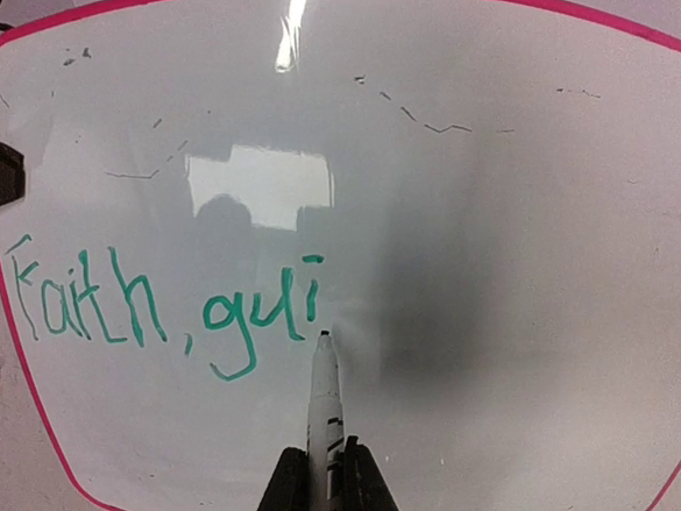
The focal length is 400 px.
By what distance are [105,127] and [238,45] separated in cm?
6.2

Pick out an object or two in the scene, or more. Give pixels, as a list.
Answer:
- white marker (326, 390)

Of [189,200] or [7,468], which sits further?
[7,468]

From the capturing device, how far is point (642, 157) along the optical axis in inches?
4.98

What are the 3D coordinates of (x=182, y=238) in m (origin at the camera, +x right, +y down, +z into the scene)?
(-0.061, -0.007, 0.146)

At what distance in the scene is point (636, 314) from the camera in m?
0.147

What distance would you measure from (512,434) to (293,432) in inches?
4.12

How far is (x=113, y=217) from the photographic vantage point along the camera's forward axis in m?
0.145

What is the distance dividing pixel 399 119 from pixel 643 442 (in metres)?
0.224

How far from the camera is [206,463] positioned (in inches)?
7.25

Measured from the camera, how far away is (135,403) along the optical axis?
17.4 cm

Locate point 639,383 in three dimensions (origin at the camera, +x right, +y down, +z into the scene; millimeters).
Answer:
(152, 63, 158)

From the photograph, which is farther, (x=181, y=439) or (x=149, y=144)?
(x=181, y=439)

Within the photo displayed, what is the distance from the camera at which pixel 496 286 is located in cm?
14.6

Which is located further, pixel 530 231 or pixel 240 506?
pixel 240 506

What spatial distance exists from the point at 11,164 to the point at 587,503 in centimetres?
36.6

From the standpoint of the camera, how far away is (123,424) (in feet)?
0.590

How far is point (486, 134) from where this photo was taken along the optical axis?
0.423ft
